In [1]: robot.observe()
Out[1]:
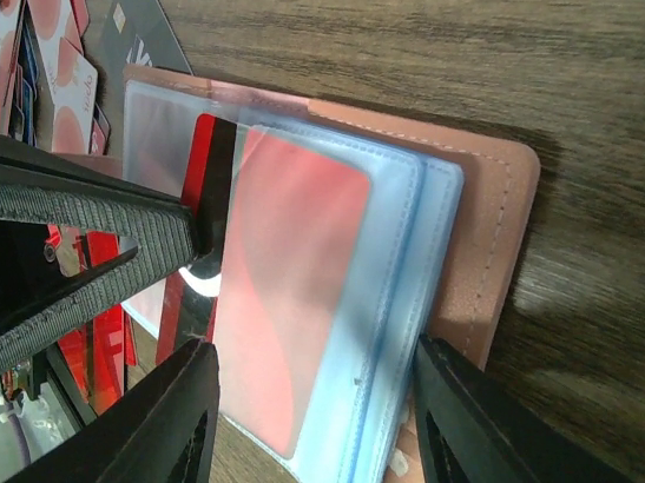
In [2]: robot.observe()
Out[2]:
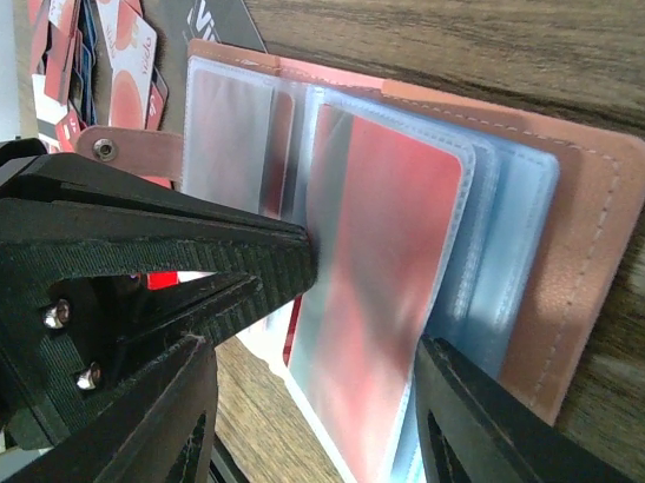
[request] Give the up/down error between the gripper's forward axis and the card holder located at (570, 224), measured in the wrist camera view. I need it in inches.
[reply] 1.3 inches up
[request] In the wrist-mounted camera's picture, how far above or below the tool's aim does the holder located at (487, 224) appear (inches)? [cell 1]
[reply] 1.2 inches up
